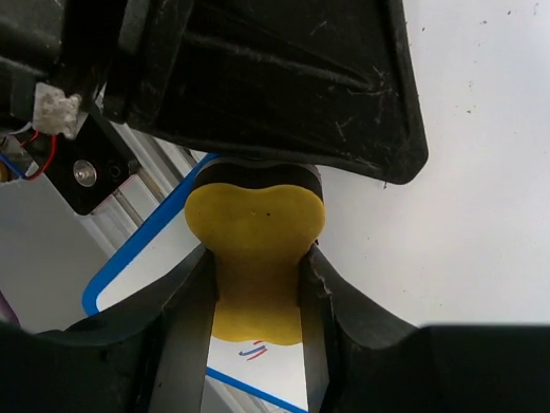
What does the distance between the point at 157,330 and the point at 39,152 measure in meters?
0.28

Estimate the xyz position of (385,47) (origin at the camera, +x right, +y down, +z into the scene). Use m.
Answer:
(0.025, -0.036, 0.094)

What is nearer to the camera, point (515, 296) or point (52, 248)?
point (515, 296)

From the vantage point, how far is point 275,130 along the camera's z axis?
0.10m

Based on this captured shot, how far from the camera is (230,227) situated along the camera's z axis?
0.396 ft

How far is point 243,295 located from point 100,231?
0.743 feet

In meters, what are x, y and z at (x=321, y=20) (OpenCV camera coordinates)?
(0.010, -0.040, 0.088)

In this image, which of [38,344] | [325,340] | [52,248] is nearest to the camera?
[38,344]

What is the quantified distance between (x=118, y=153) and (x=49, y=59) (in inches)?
9.28

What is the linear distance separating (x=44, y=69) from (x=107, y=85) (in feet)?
0.05

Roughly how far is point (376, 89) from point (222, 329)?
3.75 inches

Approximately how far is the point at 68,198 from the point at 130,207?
0.05 metres

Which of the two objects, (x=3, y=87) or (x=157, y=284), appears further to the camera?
(x=3, y=87)

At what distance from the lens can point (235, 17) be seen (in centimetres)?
8.1

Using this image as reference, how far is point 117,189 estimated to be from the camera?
30.3 centimetres

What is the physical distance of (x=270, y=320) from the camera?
0.471 feet

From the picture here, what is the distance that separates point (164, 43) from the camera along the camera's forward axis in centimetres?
7.1

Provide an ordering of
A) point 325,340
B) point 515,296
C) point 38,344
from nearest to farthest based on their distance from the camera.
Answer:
point 38,344
point 325,340
point 515,296

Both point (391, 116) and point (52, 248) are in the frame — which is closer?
point (391, 116)

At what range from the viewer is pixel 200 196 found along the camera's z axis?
11.6cm

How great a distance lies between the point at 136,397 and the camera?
0.205 ft

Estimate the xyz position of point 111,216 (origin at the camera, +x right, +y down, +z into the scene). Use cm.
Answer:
(-12.5, 0.7, 31.6)

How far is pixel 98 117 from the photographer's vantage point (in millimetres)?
281
